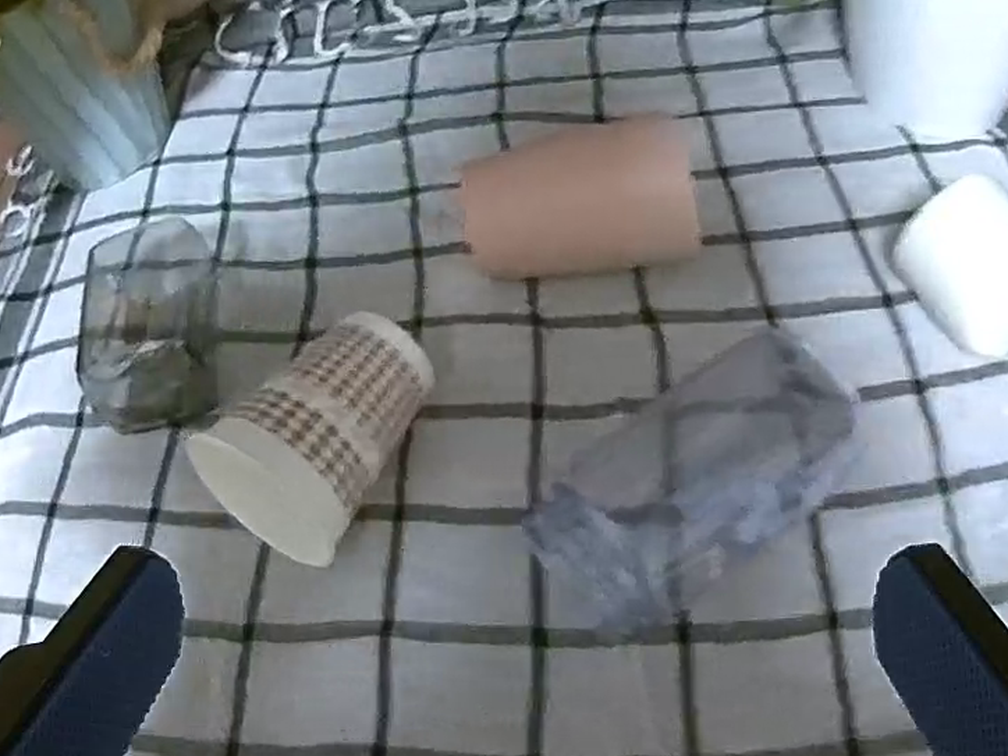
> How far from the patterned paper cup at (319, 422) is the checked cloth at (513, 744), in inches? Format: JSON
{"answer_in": 5.5}
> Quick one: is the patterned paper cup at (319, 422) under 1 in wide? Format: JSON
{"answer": false}
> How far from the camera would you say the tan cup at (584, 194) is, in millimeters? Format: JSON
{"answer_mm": 386}
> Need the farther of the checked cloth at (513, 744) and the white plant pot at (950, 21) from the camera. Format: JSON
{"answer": "white plant pot"}
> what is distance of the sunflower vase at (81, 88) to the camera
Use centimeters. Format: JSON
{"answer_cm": 46.9}
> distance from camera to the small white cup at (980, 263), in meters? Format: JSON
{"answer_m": 0.336}
